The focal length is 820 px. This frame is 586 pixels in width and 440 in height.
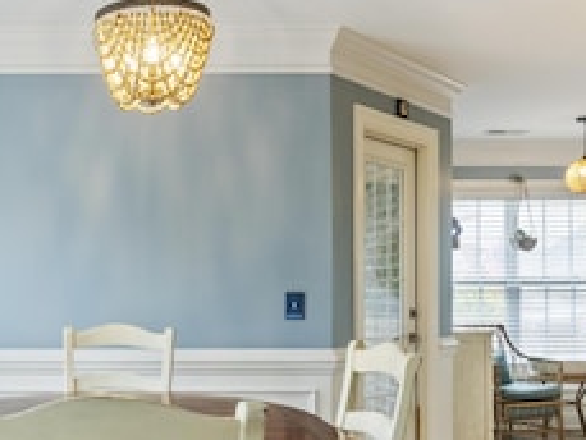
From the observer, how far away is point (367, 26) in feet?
13.8

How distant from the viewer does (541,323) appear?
781cm

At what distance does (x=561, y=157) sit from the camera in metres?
7.84

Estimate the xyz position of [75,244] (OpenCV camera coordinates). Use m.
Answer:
(-1.07, 0.12, 3.90)

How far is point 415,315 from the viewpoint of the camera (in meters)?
5.03

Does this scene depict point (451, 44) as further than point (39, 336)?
Yes

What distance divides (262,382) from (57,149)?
59.9 inches

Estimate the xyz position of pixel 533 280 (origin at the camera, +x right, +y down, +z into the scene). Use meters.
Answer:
(2.04, 0.56, 7.81)

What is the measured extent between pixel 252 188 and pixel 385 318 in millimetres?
1245

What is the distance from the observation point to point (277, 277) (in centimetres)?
409

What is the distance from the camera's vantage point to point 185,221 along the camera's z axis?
13.2ft

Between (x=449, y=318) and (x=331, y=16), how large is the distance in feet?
7.23

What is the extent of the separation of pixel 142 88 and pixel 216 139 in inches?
71.4

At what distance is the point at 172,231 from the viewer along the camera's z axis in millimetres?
4006

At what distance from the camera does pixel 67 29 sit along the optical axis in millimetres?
3901

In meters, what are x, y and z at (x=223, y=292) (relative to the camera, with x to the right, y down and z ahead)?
(-0.35, 0.36, 4.03)

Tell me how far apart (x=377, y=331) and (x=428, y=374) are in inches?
19.5

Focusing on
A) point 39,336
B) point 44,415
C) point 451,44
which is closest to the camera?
point 44,415

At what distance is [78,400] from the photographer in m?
1.14

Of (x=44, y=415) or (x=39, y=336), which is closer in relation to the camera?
(x=44, y=415)

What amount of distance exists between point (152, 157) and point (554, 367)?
4.44 m

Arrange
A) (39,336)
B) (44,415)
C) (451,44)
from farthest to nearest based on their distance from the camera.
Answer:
(451,44) → (39,336) → (44,415)
